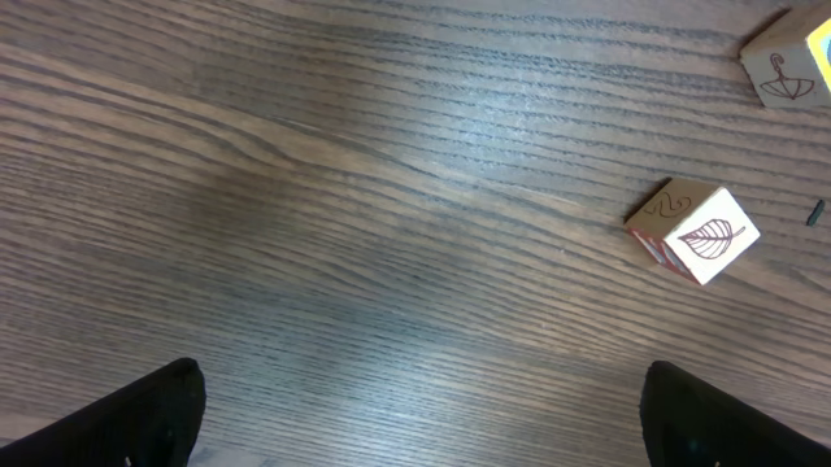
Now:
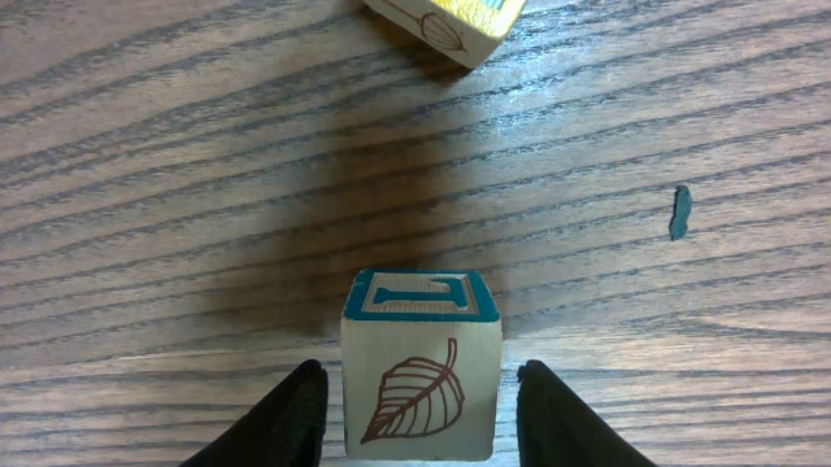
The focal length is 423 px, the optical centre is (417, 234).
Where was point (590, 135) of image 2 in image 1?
[797, 161]
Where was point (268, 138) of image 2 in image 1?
[661, 101]
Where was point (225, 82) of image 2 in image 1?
[657, 65]
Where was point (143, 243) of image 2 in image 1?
[570, 128]
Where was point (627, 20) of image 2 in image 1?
out of view
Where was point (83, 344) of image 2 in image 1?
[503, 171]
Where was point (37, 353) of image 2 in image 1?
[474, 167]
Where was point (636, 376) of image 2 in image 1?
[759, 292]
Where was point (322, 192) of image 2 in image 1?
[671, 139]
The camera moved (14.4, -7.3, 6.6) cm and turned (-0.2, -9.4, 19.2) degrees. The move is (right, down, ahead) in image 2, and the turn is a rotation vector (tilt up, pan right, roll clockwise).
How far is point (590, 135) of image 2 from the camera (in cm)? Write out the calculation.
Match in image 1: (797, 161)
Lens distortion: small
Corrected for the turn = (797, 161) rotated by (0.2, 9.4, -19.2) degrees = (887, -10)
Shift in x = 887 - 590 = 297 px
Pixels from centre = 887 - 417 = 470 px
Depth = (focal length * move right - pixels from centre * move ahead) / shift = (423 * 14.4 - 470 * 6.6) / 297 = (6091.2 - 3102) / 297 = 2989.2 / 297 = 10.1 cm
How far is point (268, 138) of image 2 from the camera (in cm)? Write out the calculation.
Match in image 1: (661, 101)
Lens distortion: small
Corrected for the turn = (661, 101) rotated by (0.2, 9.4, -19.2) degrees = (696, -8)
Shift in x = 696 - 268 = 428 px
Pixels from centre = 696 - 417 = 279 px
Depth = (focal length * move right - pixels from centre * move ahead) / shift = (423 * 14.4 - 279 * 6.6) / 428 = (6091.2 - 1841.4) / 428 = 4249.8 / 428 = 9.9 cm
